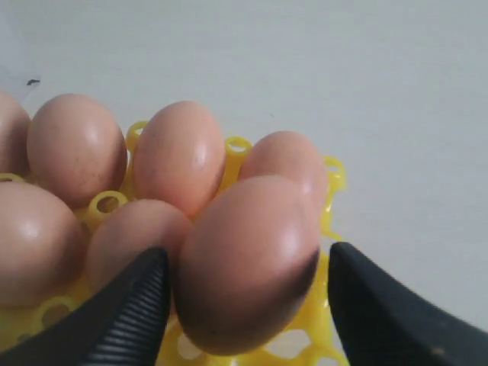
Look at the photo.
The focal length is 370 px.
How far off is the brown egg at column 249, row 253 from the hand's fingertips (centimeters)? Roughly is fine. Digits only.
2

